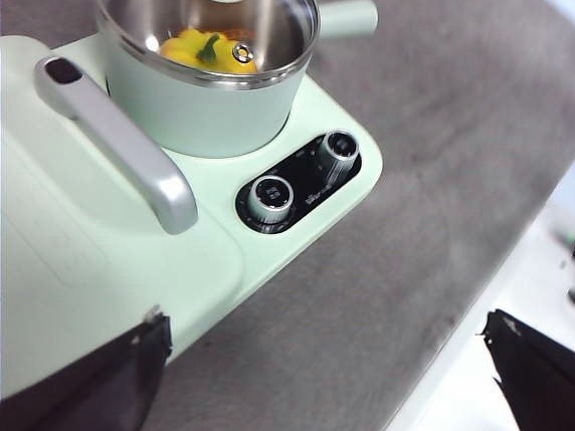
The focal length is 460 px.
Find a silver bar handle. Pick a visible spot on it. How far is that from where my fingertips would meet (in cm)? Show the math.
Where the fingertips would meet: pixel (332, 326), depth ≈ 12.3 cm
Silver bar handle: pixel (121, 141), depth ≈ 27.8 cm
Ahead = object depth - fingertip depth = 27.8 - 12.3 = 15.5 cm
Right of the fingertips ≈ -12.7 cm
Down from the fingertips ≈ -7.5 cm
Straight-line distance = √(ahead² + right² + down²) = √(15.5² + (-12.7)² + (-7.5)²) = 21.4 cm
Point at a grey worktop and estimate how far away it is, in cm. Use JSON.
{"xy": [453, 156], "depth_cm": 54.1}
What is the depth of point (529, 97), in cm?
64.2
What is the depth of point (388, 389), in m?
0.383
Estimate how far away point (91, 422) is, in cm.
8.9
